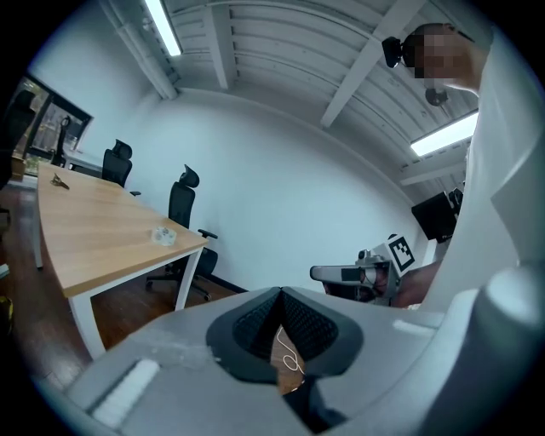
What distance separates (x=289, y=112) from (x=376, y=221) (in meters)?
2.237

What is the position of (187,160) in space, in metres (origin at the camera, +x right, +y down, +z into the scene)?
(-1.264, -0.877, 1.524)

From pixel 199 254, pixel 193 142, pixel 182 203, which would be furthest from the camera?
pixel 193 142

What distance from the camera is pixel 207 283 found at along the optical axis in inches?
58.92

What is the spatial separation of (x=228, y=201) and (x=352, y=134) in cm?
219.3

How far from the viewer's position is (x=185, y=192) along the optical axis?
1.078 meters

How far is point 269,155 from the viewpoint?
1.650 metres

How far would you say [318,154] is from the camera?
1.730 meters

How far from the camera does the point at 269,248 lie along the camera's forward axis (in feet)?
5.447

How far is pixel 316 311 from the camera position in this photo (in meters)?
0.064

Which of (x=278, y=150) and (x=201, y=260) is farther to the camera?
(x=278, y=150)

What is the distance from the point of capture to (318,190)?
1728 mm

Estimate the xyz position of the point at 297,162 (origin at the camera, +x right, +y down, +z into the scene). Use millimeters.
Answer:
(302, -836, 1693)

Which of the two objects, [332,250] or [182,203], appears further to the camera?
[332,250]

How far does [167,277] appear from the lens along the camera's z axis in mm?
996

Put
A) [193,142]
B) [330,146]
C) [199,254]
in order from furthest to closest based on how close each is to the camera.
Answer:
[330,146]
[193,142]
[199,254]

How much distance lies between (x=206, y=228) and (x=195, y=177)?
26.97 inches

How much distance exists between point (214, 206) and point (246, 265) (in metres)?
0.885

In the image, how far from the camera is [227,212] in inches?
62.84

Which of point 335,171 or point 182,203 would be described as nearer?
point 182,203

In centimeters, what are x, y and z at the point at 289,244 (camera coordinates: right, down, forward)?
(17.3, 31.1, 168.8)

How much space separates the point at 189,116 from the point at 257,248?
2.386m

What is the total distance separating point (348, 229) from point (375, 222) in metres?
0.597
